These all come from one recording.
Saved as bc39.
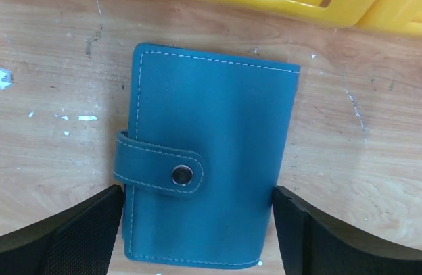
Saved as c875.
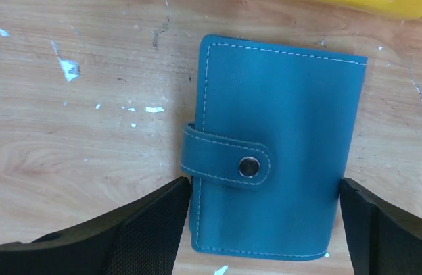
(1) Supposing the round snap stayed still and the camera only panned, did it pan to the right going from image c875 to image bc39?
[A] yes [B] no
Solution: A
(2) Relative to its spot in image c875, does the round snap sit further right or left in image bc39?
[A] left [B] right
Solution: A
